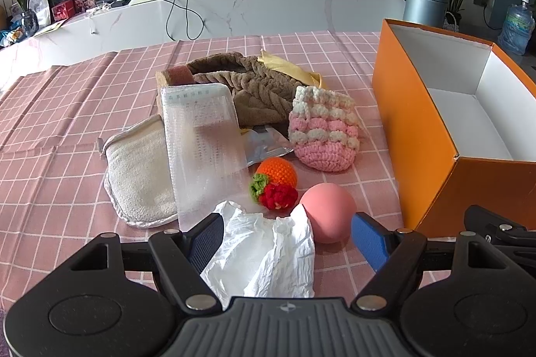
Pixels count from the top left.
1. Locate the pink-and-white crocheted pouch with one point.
x=323, y=134
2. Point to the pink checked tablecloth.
x=53, y=130
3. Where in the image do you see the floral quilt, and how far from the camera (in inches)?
Not in view.
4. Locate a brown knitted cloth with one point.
x=255, y=84
